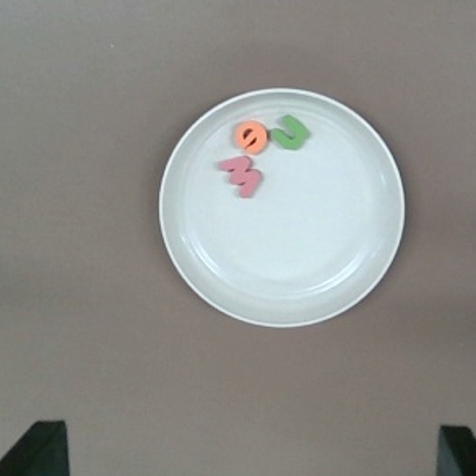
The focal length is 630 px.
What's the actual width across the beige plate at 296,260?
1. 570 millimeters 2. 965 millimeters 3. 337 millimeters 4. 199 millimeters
4
